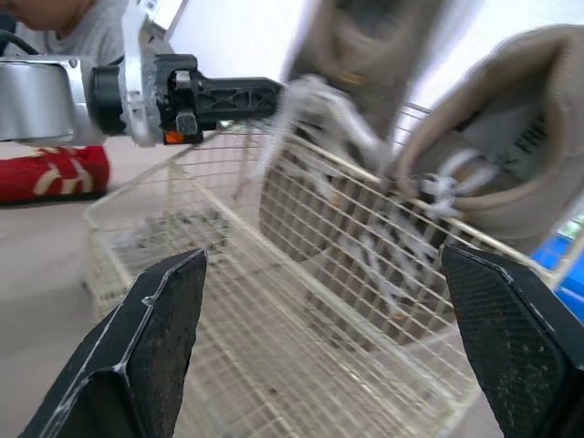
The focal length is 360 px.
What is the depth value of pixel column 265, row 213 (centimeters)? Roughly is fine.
Around 32 centimeters.

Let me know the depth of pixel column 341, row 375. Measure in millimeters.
Depth: 300 millimeters.

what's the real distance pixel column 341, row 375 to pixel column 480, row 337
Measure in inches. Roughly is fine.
It comes to 10 inches.

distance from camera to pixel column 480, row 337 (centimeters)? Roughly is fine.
I'd say 8 centimeters.

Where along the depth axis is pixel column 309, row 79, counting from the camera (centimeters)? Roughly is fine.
23 centimeters from the camera.

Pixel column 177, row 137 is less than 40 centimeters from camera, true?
Yes

